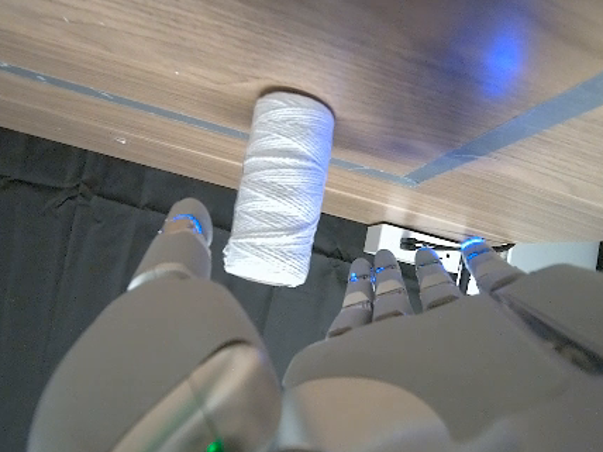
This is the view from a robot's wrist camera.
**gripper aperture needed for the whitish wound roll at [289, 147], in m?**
0.046 metres, roughly.

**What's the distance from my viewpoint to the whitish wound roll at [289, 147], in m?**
0.169 metres, roughly.

